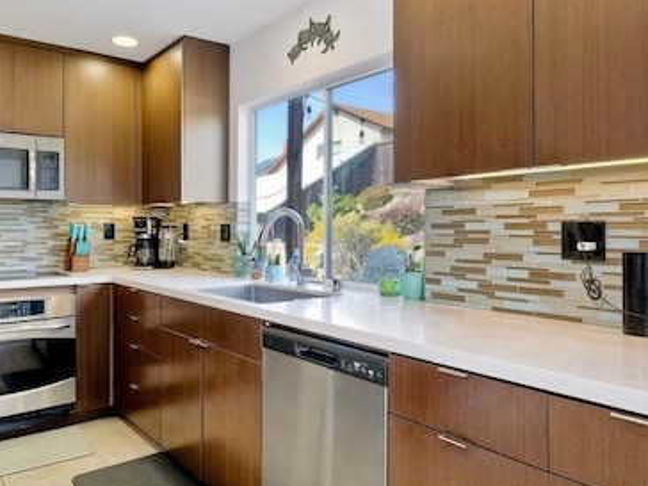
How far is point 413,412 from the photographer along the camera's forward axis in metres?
1.37

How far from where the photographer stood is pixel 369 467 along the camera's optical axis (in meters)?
1.50

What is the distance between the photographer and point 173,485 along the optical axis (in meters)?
2.32

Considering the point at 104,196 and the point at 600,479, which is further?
the point at 104,196

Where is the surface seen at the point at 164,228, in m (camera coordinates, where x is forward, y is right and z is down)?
(3.64, -1.15, -0.10)

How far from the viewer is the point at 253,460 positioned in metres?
1.95

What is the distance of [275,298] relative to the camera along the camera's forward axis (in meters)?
2.69

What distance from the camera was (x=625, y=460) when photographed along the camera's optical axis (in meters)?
1.02

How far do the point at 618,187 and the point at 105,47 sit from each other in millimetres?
3011

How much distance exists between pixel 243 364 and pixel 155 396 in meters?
0.89

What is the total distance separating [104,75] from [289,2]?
1533mm

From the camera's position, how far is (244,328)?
6.45ft

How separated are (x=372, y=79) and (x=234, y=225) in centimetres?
129

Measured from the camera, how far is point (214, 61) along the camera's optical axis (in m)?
3.23

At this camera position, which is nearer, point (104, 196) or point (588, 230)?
point (588, 230)

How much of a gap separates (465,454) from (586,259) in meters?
0.75

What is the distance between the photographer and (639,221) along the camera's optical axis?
5.05ft

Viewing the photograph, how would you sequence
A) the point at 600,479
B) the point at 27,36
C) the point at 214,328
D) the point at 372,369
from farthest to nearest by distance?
1. the point at 27,36
2. the point at 214,328
3. the point at 372,369
4. the point at 600,479

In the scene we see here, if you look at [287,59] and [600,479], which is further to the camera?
[287,59]

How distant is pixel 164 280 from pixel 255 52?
143 cm

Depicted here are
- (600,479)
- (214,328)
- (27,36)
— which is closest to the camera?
(600,479)

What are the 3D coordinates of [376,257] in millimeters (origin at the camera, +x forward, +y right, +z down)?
(2473, 237, 66)

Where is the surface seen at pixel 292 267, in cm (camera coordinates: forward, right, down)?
(265, -17, 13)
